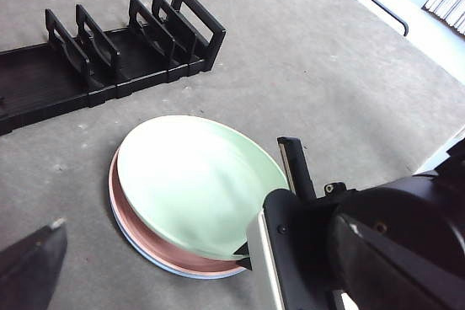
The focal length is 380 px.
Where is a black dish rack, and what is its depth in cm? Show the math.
Pixel: (70, 77)
Edges: (49, 9), (80, 108)
Span in pixels = sqrt((80 - 49)**2 + (108 - 9)**2) = 104 px
Physical span ~ 13.1 cm
Distance from the camera = focal length * physical span / span in pixels = 380 * 13.1 / 104 = 47.9 cm
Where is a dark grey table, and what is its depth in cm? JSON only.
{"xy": [330, 61], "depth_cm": 75.9}
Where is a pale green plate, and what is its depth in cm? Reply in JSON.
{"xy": [195, 179], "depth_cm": 45.4}
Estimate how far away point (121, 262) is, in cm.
39.4
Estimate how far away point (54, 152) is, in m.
0.450
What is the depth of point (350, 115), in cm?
66.7
